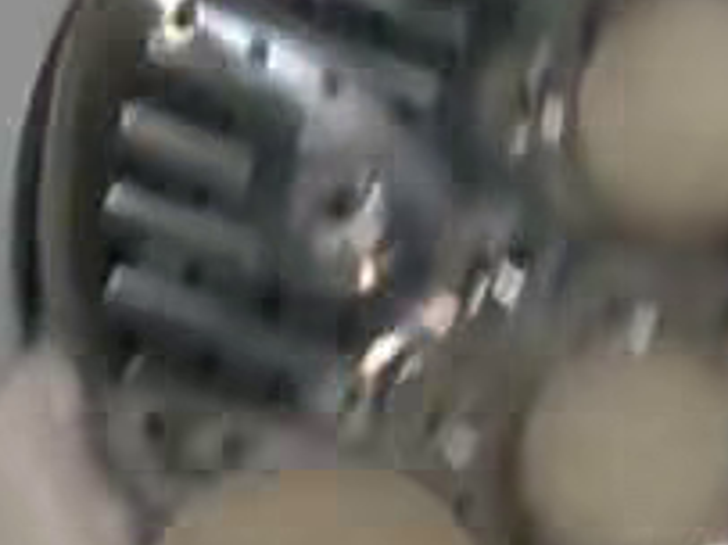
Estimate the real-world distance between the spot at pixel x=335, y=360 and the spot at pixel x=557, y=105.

roughly 114 millimetres

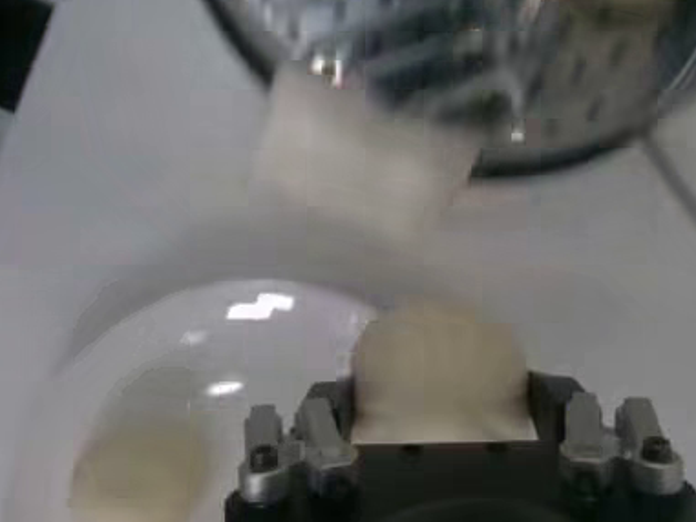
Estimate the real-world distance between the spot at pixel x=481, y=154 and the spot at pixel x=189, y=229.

roughly 261 millimetres

